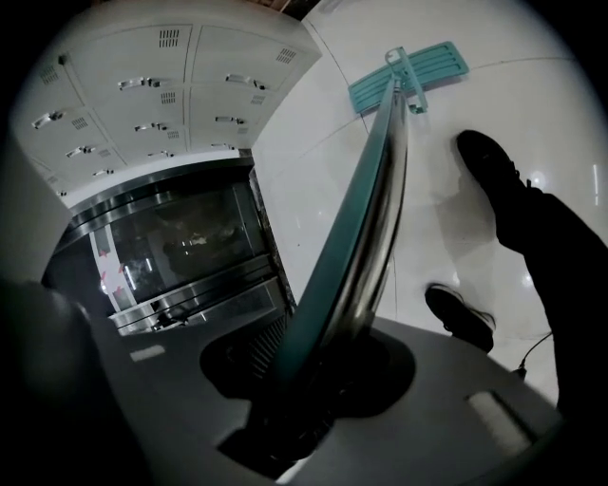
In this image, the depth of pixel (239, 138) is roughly 80.8 centimeters.
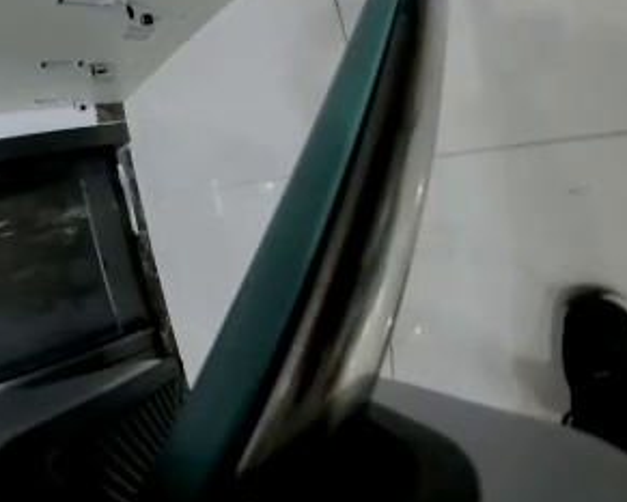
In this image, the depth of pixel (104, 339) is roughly 114.4 centimeters.
